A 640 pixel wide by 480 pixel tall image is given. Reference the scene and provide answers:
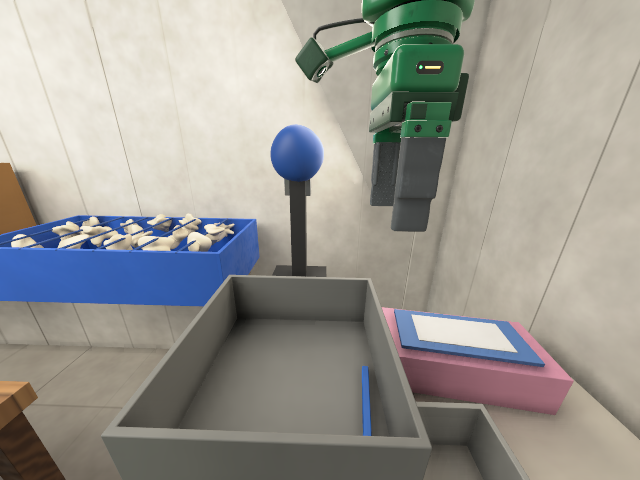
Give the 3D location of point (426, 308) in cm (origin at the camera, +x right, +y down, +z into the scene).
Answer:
(66.1, 42.5, 144.0)

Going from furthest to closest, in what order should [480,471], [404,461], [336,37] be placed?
[336,37] > [480,471] > [404,461]

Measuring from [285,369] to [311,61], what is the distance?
0.482m

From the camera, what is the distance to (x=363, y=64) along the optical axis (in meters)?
1.010

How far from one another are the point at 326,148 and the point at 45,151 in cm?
141.5

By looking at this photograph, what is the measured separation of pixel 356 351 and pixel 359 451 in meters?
0.263

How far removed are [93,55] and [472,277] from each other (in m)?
1.922

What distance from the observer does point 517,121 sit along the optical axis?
0.784 m

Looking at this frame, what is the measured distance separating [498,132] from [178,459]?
1.211 meters

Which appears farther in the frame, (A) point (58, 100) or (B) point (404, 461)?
(A) point (58, 100)

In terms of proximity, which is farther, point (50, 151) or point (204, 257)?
point (50, 151)

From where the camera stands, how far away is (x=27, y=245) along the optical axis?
91.1 centimetres

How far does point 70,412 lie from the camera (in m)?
1.211

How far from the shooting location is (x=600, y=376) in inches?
21.07

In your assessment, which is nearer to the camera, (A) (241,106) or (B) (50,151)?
(A) (241,106)

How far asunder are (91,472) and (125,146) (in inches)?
57.55

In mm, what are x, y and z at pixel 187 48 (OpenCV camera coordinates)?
(-574, -829, 1006)

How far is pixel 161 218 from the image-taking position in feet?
3.800

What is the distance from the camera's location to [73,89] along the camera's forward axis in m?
1.071

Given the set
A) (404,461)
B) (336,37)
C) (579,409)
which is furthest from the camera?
(336,37)

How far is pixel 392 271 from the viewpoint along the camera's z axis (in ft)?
4.452

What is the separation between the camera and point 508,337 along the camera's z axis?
536mm

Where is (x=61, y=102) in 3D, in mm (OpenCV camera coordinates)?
(-1215, -646, 1091)
